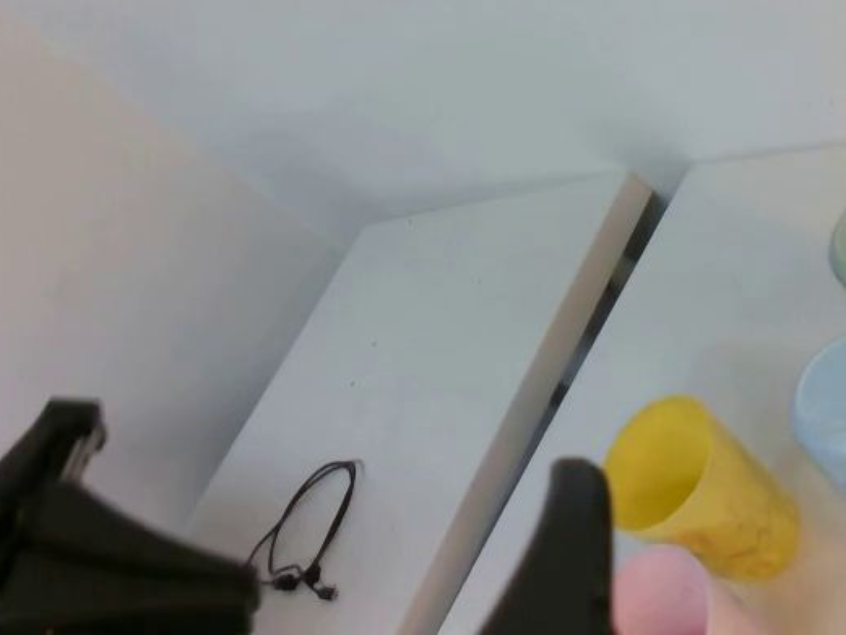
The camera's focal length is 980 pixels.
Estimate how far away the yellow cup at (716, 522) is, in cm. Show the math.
Actual size ≈ 10.6 cm
Edges: (623, 429), (771, 577)
Size in the image = √((771 − 623)² + (577 − 429)²) = 209 px
Distance from the camera = focal length × actual size ÷ size in the image = 980 × 10.6 ÷ 209 = 49.7 cm
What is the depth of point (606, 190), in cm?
93.5
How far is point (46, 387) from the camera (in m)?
1.439
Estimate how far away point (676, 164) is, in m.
0.851
